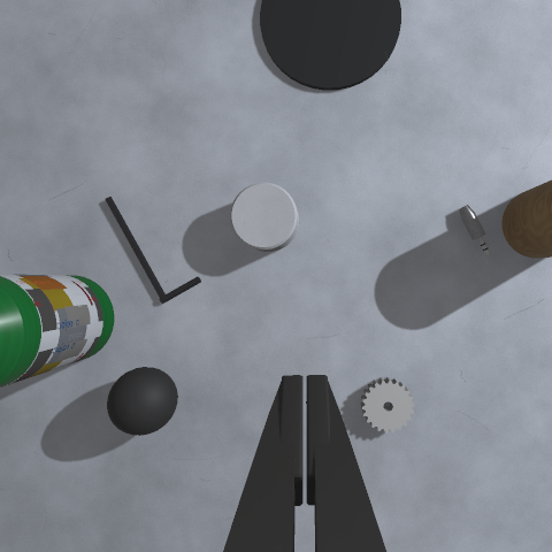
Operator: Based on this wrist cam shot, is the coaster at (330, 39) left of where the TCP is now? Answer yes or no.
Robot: no
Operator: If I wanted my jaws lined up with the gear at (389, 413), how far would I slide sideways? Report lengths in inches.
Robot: right by 2.2 in
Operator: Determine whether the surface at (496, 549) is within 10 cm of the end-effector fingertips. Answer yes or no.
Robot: no
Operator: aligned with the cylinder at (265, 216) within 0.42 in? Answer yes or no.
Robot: no
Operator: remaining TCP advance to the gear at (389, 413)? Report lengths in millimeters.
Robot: 84 mm
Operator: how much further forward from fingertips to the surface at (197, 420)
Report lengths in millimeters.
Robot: 93 mm
